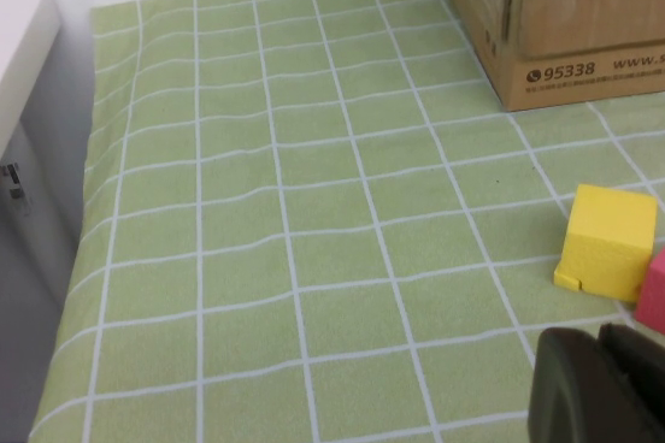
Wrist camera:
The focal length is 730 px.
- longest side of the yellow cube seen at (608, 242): 0.051 meters
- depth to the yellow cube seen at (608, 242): 0.327 meters
